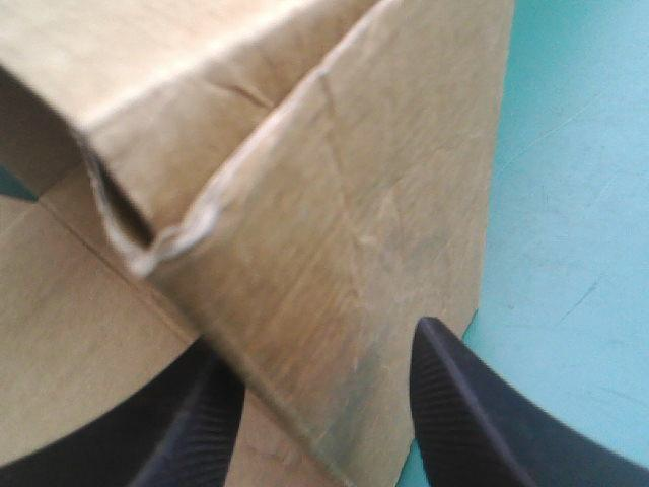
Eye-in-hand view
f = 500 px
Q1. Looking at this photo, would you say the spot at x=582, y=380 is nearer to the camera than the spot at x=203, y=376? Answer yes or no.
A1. No.

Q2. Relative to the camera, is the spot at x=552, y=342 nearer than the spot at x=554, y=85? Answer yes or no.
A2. Yes.

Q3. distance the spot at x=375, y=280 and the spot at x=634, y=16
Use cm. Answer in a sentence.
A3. A straight line from the spot at x=375, y=280 to the spot at x=634, y=16 would be 30.3 cm long.

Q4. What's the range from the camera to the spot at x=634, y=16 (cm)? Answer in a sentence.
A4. The photo places the spot at x=634, y=16 at a depth of 31.2 cm.

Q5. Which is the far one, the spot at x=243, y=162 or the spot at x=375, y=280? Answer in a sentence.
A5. Comparing the spot at x=375, y=280 and the spot at x=243, y=162, the more distant object is the spot at x=375, y=280.

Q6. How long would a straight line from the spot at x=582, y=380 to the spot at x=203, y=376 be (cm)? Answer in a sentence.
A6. The estimated distance from the spot at x=203, y=376 to the spot at x=582, y=380 is 18.1 cm.

